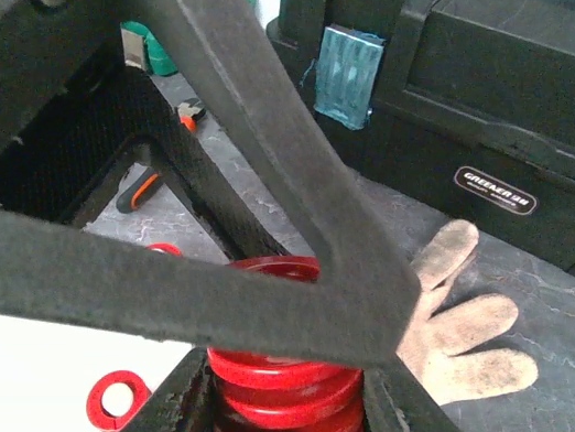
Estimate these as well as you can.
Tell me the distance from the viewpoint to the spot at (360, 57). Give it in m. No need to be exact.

0.31 m from the camera.

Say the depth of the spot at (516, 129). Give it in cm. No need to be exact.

Around 29 cm.

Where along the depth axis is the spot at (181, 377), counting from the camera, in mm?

It's about 75 mm away.

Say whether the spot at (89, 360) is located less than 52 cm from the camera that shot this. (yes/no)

Yes.

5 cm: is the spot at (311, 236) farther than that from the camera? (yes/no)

Yes.

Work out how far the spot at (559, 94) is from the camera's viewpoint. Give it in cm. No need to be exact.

Its depth is about 26 cm.

